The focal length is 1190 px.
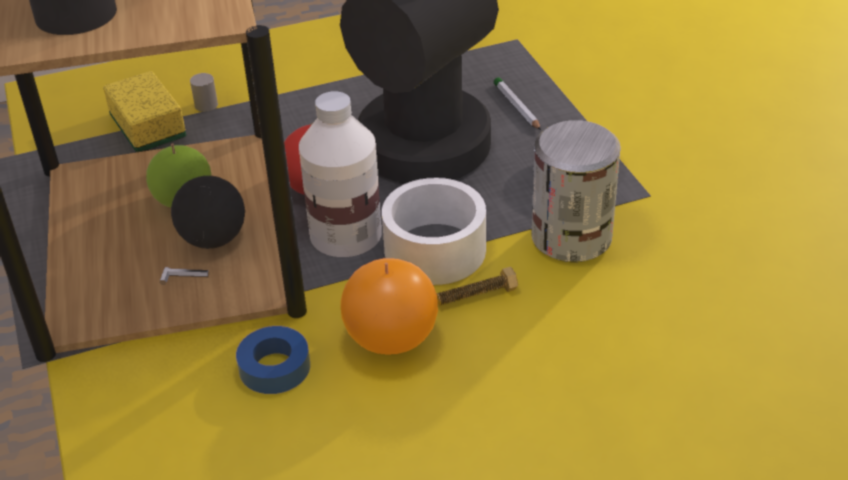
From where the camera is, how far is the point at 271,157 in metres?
0.92

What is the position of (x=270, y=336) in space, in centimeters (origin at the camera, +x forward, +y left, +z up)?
(99.2, 12.8, -8.0)

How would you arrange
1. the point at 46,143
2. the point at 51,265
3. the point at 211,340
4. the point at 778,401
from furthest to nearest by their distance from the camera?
the point at 46,143
the point at 51,265
the point at 211,340
the point at 778,401

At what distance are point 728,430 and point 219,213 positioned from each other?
1.540 ft

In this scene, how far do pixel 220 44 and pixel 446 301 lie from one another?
0.31 metres

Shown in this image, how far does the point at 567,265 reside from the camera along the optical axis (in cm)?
107.5

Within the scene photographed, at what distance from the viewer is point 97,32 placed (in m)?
0.86

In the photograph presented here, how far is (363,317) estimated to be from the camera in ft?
3.13

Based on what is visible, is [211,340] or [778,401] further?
[211,340]

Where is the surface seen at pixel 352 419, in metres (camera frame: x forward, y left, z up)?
(0.945, 0.057, -0.143)

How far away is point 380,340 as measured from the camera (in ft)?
3.15

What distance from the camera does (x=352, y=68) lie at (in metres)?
1.34

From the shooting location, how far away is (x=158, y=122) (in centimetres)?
121.7

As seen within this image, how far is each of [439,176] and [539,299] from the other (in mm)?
185

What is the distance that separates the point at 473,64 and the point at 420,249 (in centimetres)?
36.6

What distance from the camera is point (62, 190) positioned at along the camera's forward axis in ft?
3.84

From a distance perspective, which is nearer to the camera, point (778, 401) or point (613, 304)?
point (778, 401)
